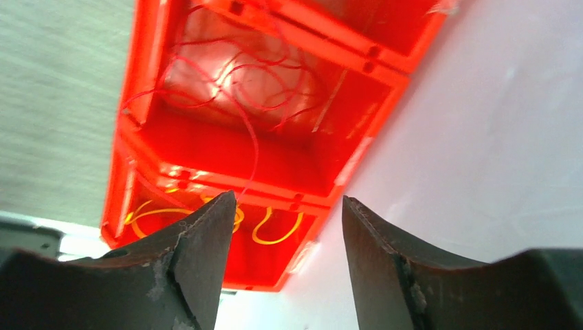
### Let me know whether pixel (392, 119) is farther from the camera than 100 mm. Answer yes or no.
Yes

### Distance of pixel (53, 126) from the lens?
248 mm

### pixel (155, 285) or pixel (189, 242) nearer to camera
Pixel (155, 285)

